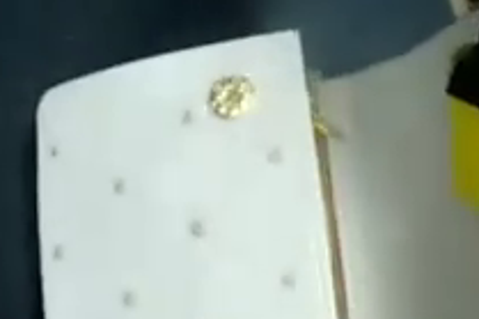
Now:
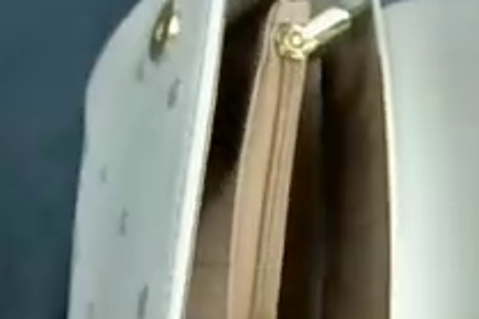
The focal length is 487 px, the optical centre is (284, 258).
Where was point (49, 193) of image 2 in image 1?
hidden
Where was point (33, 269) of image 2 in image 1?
hidden
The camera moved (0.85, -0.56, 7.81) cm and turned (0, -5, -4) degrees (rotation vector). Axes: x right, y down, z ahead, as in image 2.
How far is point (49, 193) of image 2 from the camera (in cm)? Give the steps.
Match in image 1: hidden, so can't triangulate
Depth by eye ≈ 18.0 cm
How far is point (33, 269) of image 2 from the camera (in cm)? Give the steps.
Match in image 1: hidden, so can't triangulate
Depth by eye ≈ 17.3 cm
